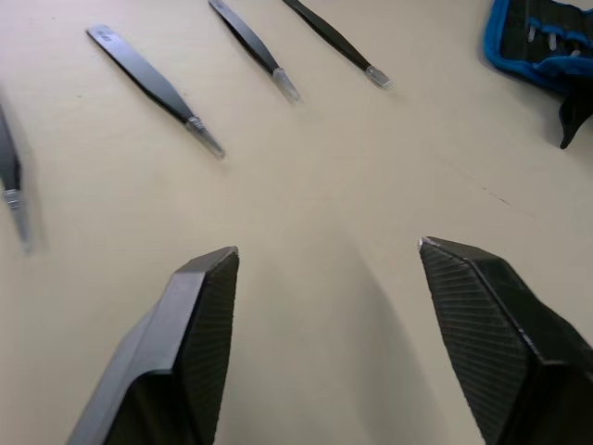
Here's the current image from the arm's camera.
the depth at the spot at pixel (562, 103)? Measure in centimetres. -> Approx. 21.6 cm.
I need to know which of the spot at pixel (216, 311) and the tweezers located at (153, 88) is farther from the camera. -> The tweezers located at (153, 88).
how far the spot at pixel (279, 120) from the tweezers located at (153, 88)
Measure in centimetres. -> Approx. 5.4 cm.
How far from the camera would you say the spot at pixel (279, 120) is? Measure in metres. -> Approx. 0.162 m.
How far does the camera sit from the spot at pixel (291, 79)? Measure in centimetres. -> Approx. 18.0 cm.
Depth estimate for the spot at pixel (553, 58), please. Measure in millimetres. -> Approx. 206 mm.
